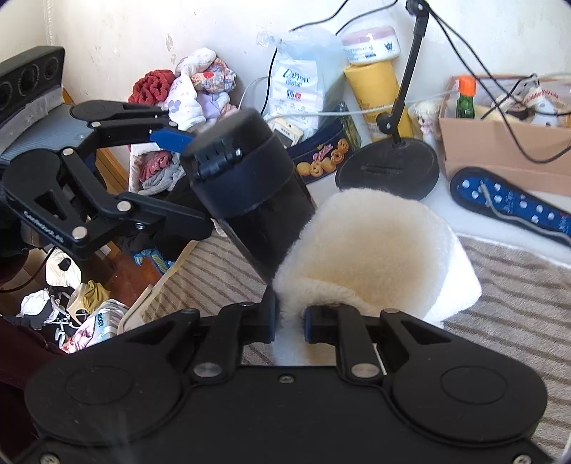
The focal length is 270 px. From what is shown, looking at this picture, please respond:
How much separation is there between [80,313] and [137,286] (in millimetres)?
625

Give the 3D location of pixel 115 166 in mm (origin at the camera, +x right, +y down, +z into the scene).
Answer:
(-2123, -808, 2713)

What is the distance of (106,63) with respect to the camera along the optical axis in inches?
39.91

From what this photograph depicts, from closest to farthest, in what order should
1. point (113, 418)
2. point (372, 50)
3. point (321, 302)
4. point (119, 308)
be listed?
point (113, 418) → point (321, 302) → point (372, 50) → point (119, 308)

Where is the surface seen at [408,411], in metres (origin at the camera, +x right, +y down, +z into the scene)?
(0.023, 0.035, 0.039)

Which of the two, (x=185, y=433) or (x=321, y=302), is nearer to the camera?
(x=185, y=433)

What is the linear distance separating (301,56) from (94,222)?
0.330m

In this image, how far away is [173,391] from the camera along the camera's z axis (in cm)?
4.4

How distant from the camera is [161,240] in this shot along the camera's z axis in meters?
0.487

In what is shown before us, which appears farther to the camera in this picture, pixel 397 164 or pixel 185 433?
pixel 397 164

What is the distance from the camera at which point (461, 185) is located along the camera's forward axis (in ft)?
0.914

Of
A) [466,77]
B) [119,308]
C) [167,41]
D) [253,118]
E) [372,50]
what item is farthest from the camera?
[119,308]

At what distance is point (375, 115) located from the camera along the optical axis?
392 mm

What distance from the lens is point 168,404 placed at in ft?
0.132

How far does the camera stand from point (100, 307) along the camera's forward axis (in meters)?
1.167

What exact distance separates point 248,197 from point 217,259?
12.93 inches

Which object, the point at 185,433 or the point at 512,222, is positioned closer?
the point at 185,433

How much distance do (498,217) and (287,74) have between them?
0.341m

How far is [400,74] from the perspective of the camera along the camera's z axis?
1.227 feet

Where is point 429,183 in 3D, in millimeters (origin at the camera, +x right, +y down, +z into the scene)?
(186, -62, 309)

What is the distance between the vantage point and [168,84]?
1.820 feet

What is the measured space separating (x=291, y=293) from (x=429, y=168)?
29.3 cm

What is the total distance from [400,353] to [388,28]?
438mm
